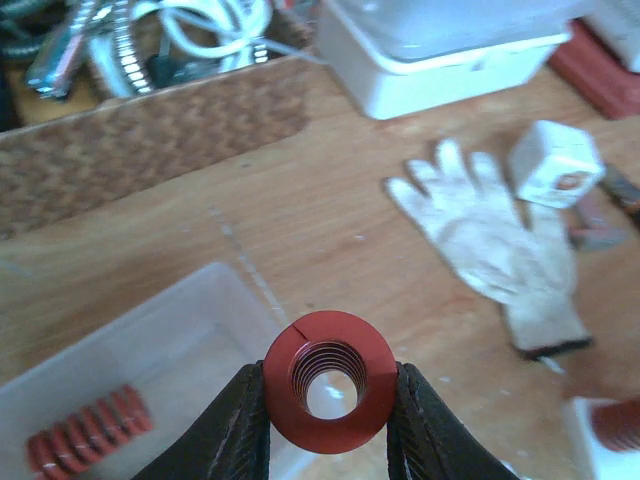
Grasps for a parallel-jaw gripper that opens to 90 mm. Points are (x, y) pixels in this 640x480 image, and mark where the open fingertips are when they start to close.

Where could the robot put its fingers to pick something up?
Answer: [[425, 164], [462, 144]]

